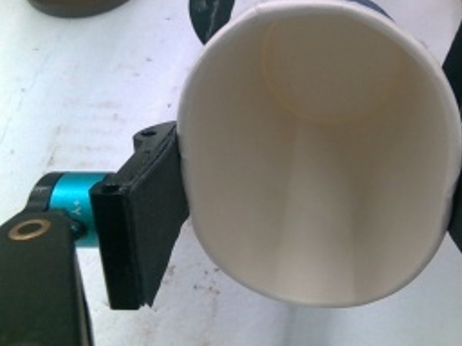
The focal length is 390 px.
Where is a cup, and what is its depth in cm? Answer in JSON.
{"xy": [320, 134], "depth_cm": 16.2}
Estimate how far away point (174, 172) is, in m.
0.092
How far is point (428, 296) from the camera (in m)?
0.197
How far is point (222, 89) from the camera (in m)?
0.108
